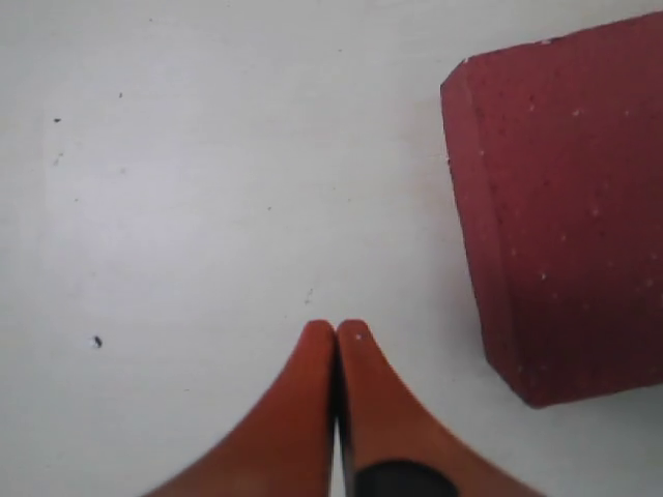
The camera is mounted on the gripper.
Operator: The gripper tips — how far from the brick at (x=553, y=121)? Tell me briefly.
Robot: The brick at (x=553, y=121) sits 11.1 centimetres from the gripper's fingertips.
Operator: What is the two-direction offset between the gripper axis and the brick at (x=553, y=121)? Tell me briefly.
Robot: The gripper should go 7.3 centimetres right and 4.4 centimetres up.
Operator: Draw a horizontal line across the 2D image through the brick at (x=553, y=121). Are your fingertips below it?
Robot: Yes.
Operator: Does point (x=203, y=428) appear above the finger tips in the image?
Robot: No.
